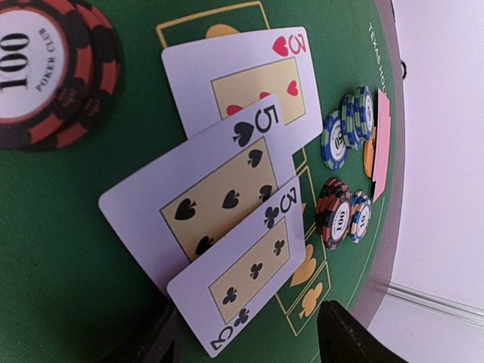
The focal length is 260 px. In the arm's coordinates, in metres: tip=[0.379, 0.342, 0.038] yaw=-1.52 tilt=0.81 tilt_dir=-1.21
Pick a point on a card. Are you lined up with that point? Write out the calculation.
Card: at (222, 290)
Spot straight below the gripper: (217, 296)
Offset right in the image ~ 0.003 m
Offset up in the image ~ 0.001 m
Image right, in the arm's axes = (cos(yaw), sin(yaw)) = (cos(-1.52), sin(-1.52)) = (0.051, -0.999)
Image up, in the arm's axes = (-sin(yaw), cos(yaw)) = (0.999, 0.051)
Move = offset right * image right + offset up * image up = 0.003 * (0.051, -0.999) + 0.001 * (0.999, 0.051) = (0.001, -0.003) m
Target = tip + move = (0.379, 0.342) + (0.001, -0.003) = (0.380, 0.339) m
Distance to move = sqrt(0.001**2 + (-0.003)**2) = 0.003 m
Lined up (within 0.02 m)? 0.003 < 0.02, so yes
